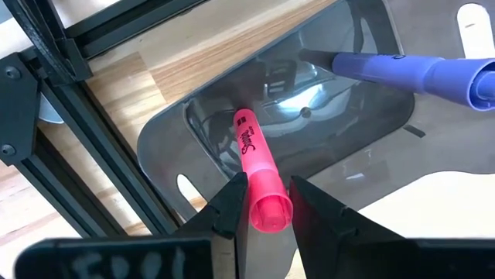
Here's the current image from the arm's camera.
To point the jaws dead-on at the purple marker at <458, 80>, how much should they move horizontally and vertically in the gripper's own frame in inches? Slide 2.6 inches right and 1.8 inches up.
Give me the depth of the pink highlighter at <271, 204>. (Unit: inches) Its depth is about 3.9 inches.
